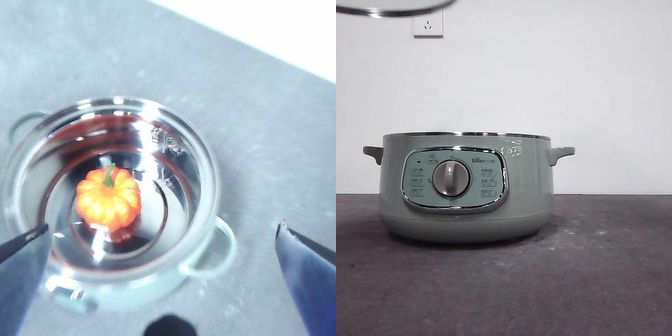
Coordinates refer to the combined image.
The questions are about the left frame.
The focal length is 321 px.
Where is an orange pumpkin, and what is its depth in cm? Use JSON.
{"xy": [108, 198], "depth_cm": 37.2}
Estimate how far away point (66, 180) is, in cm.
45.0
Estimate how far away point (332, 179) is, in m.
0.522
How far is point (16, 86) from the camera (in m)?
0.592
